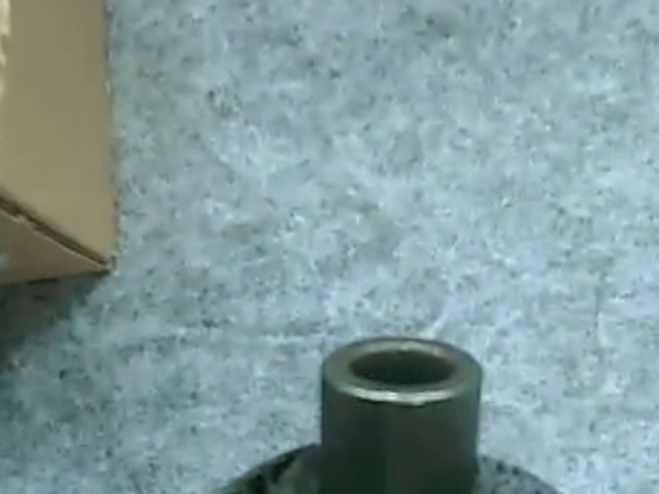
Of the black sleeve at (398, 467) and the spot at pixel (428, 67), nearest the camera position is the black sleeve at (398, 467).
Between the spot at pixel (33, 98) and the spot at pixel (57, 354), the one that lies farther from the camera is the spot at pixel (57, 354).
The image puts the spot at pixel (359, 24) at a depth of 8.1 inches.
